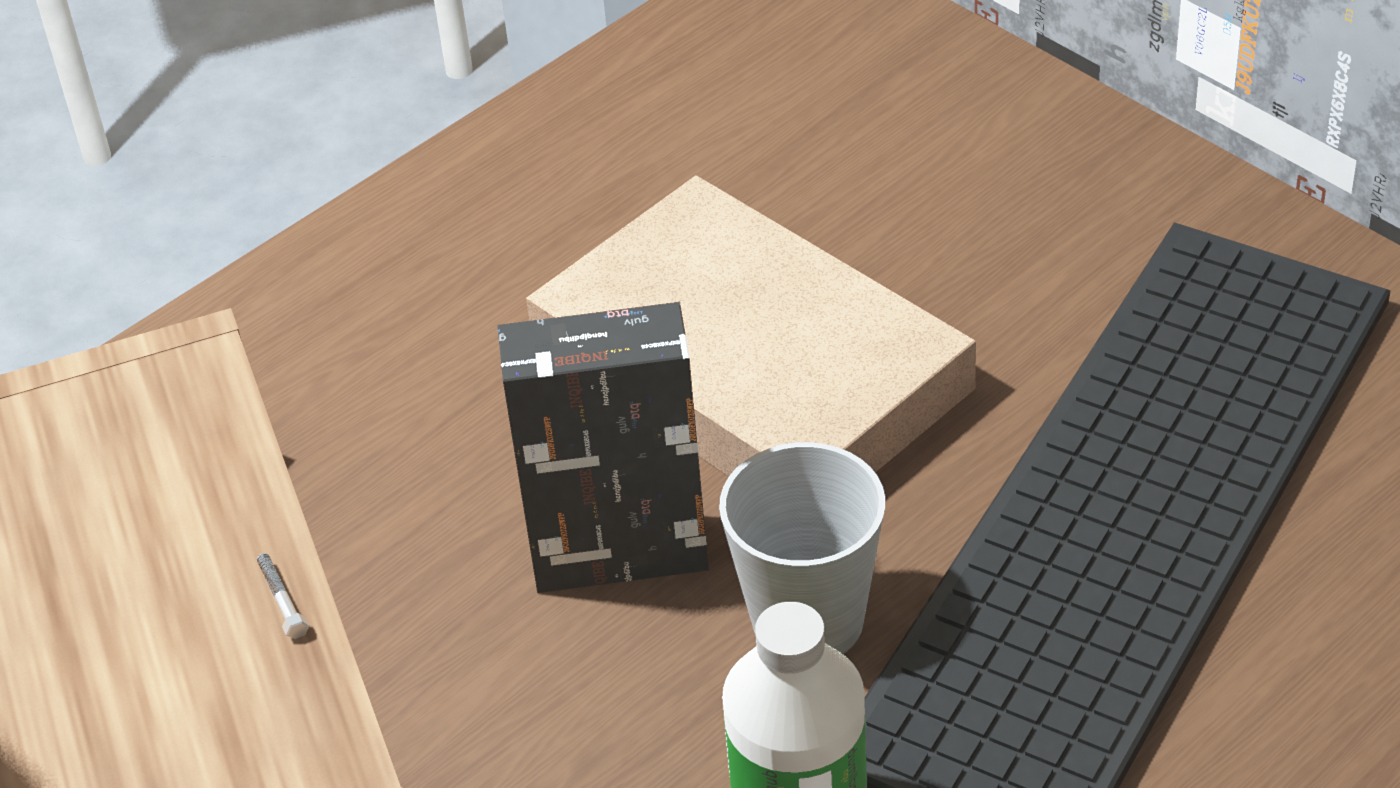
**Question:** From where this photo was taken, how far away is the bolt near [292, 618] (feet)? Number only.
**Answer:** 3.1

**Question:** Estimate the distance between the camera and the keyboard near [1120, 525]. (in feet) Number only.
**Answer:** 4.5

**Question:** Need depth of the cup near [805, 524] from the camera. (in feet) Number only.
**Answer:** 4.4

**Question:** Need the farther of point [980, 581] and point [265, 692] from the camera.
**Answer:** point [980, 581]

